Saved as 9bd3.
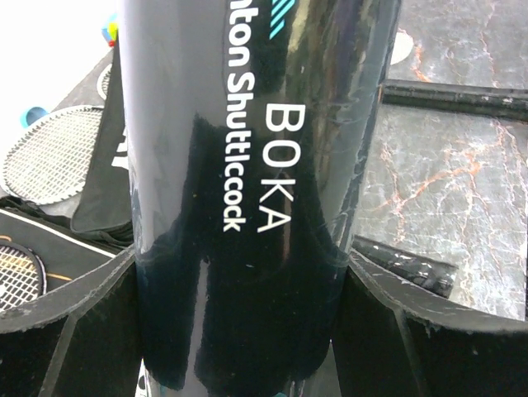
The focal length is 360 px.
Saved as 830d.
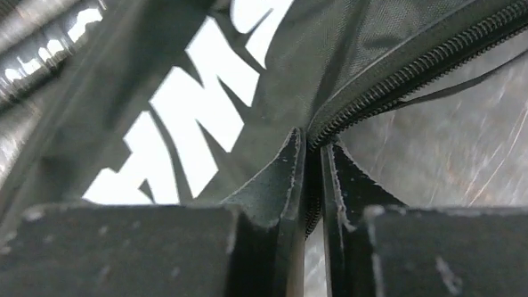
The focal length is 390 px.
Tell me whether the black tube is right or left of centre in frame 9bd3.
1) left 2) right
2
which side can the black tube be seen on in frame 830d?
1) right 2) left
2
